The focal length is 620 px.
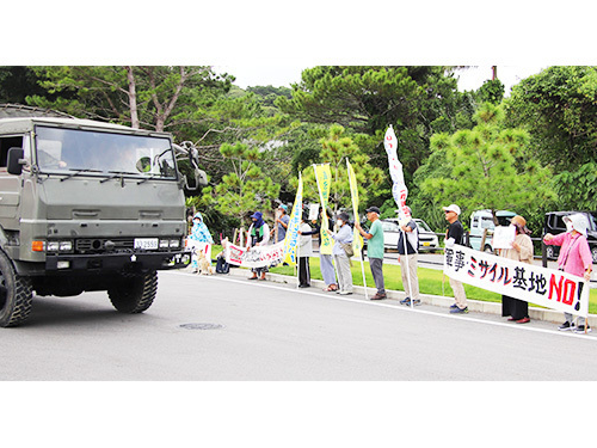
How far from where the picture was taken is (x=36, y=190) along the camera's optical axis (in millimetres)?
8614

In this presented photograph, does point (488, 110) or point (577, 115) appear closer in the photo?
point (488, 110)

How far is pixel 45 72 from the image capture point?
27.9m

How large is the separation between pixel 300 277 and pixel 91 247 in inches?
286

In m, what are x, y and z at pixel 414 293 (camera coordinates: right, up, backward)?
(2.38, -1.41, -12.68)

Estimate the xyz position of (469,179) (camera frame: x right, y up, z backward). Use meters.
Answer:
(5.18, 1.34, -18.74)

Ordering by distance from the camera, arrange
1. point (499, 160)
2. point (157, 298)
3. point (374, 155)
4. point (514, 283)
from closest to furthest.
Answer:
point (514, 283)
point (157, 298)
point (499, 160)
point (374, 155)

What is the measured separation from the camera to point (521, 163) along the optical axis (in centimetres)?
2945

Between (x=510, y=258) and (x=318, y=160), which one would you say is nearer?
(x=510, y=258)

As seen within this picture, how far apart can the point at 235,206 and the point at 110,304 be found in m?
14.2

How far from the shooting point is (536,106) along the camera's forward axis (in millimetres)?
27622

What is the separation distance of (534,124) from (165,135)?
74.1 ft

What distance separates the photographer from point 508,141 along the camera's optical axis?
1952 centimetres

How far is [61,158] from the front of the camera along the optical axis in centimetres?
906

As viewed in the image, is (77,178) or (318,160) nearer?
(77,178)

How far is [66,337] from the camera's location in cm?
885

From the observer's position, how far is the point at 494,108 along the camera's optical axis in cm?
1888

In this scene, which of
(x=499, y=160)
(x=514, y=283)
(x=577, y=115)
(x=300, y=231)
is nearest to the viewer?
(x=514, y=283)

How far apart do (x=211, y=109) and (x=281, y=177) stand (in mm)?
12778

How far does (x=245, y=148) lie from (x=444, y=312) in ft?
50.8

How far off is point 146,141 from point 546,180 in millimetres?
18030

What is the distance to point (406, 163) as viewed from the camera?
37.8 meters

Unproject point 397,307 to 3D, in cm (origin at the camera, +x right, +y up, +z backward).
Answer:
(193, -164, -1218)
